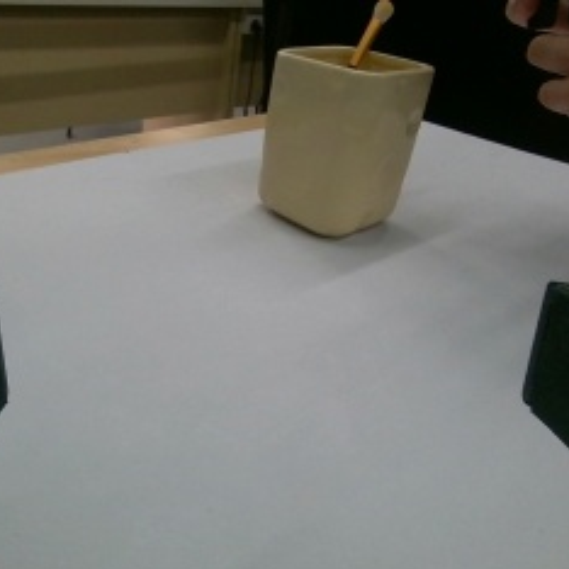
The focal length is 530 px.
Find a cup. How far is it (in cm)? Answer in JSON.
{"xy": [346, 113], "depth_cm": 31.9}
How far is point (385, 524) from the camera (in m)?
0.189
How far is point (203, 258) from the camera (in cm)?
33.6
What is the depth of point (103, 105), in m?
1.769
